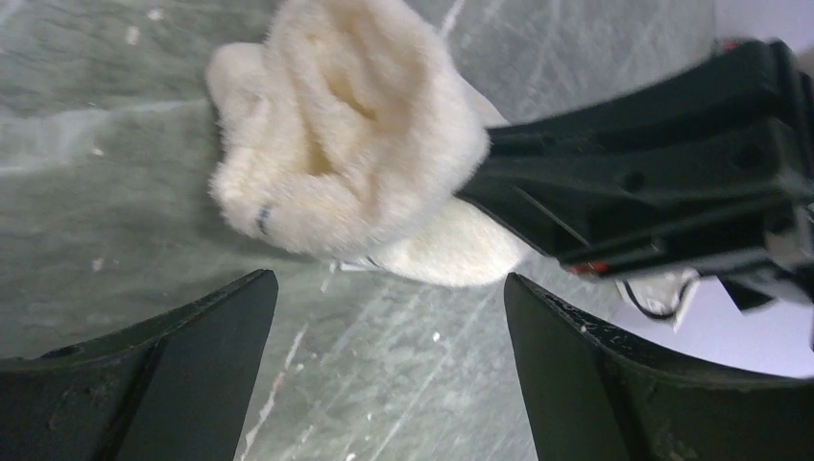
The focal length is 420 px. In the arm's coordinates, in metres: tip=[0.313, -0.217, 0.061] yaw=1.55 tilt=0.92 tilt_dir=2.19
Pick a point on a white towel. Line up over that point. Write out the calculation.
White towel: pixel (354, 115)
Spot straight below the gripper: (303, 239)
Offset right in the image ≈ -0.009 m (measured parallel to the ground, though from here the point appears right of the landing spot)
Offset up in the image ≈ 0.058 m
Image right, in the arm's axes = (cos(yaw), sin(yaw)) = (cos(1.55), sin(1.55)) = (0.021, 1.000)
Image up, in the arm's axes = (-sin(yaw), cos(yaw)) = (-1.000, 0.021)
Move = offset right × image right + offset up × image up = -0.009 × (0.021, 1.000) + 0.058 × (-1.000, 0.021) = (-0.058, -0.008) m
Target = tip + move = (0.313, -0.217) + (-0.058, -0.008) = (0.255, -0.225) m
Distance to move = √((-0.058)² + (-0.008)²) = 0.059 m
Lined up already (within 0.02 m)? 0.059 ≥ 0.02, so no
